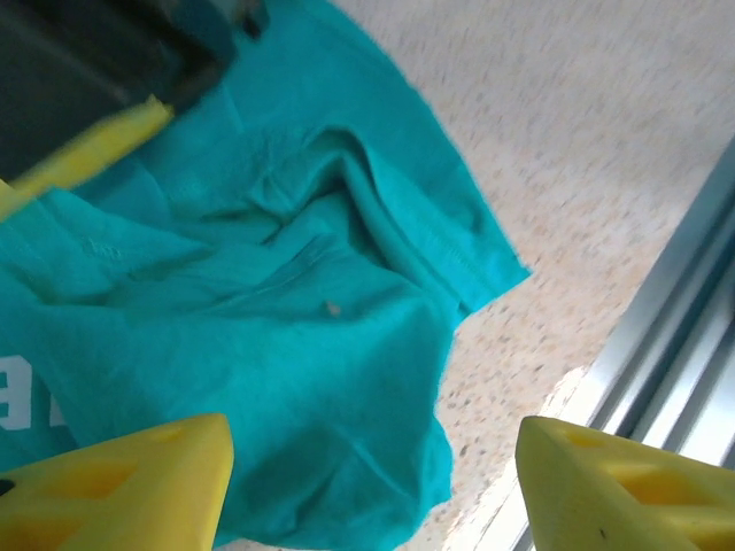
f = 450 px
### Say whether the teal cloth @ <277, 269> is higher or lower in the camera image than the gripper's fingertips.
The teal cloth @ <277, 269> is higher in the camera image.

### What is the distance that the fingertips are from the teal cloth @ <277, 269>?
It measures 5.0 inches.

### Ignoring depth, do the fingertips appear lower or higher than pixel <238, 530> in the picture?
In the picture, the fingertips appear higher than pixel <238, 530>.

